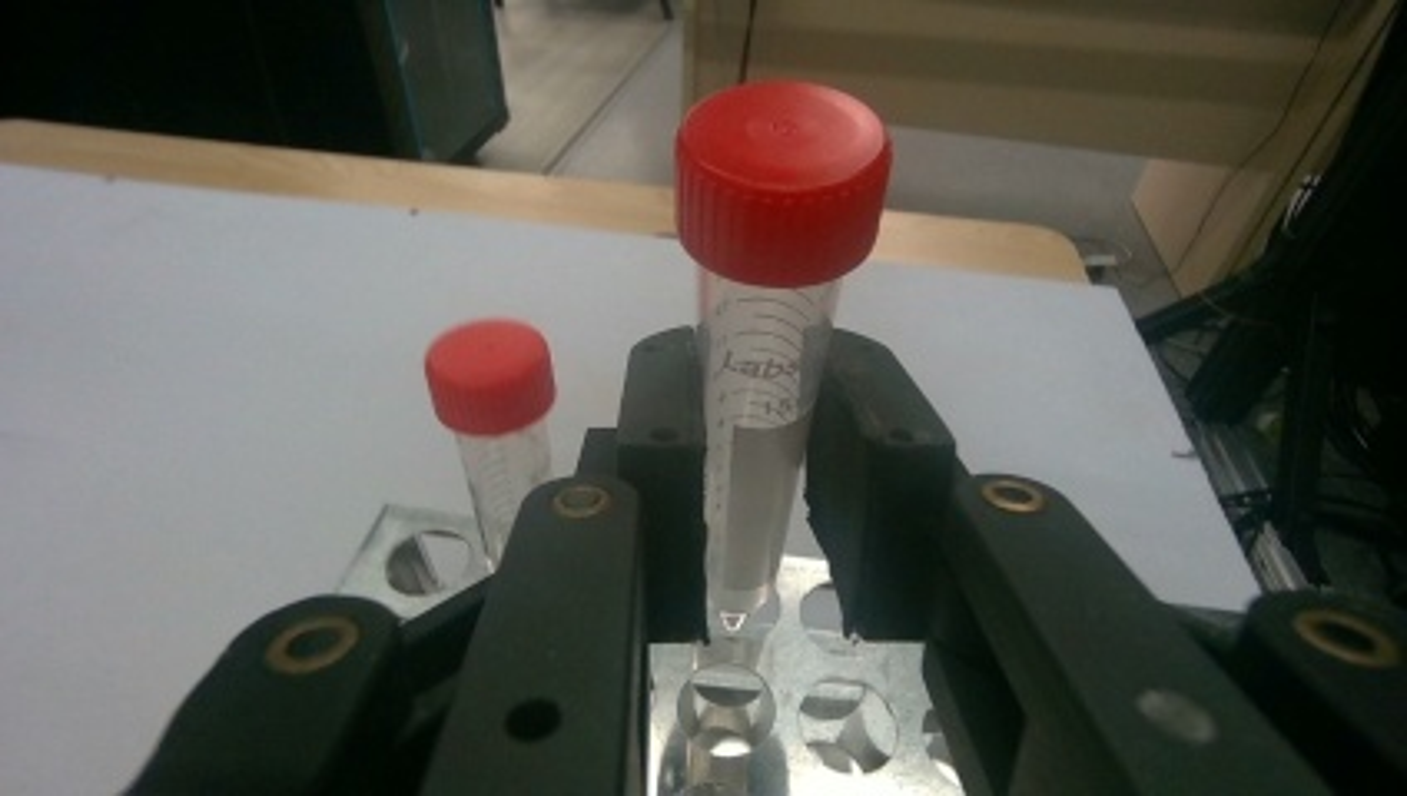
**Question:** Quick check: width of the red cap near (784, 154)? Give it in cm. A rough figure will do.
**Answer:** 2 centimeters.

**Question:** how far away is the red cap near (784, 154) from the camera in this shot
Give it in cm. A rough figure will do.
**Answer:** 6 centimeters.

